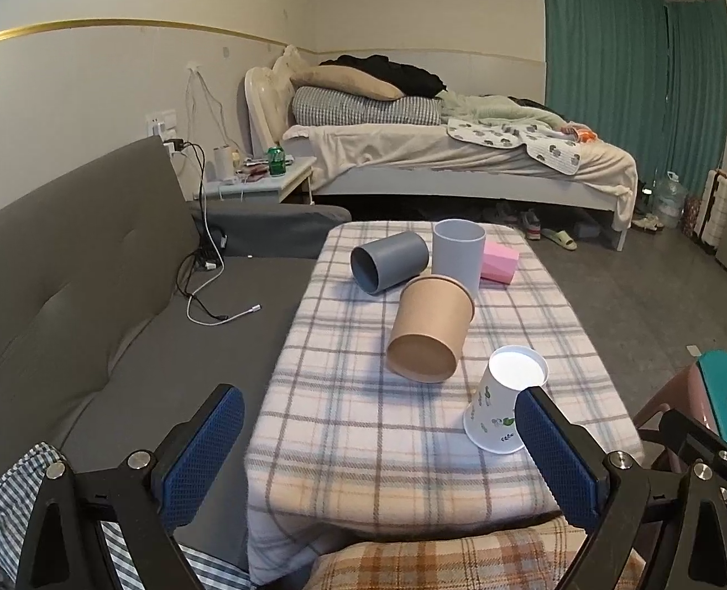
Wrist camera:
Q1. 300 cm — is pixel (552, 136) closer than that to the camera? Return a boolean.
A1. True

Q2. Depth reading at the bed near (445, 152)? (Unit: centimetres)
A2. 152.0 cm.

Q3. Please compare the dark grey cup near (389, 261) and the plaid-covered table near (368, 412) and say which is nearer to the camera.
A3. The plaid-covered table.

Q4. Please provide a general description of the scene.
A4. The photo shows a lived-in room with a cloth-covered table in the centre, on which several containers are standing or lying. A sofa with cables on it runs along the left side, and a bed piled with bedding stands at the back. Parts of a robotic gripper are visible at the lower edges.

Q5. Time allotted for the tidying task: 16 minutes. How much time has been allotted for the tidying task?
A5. The time allotted for the tidying task is 16 minutes.

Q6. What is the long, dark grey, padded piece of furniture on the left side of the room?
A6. A sofa

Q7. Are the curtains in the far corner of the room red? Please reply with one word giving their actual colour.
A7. Green

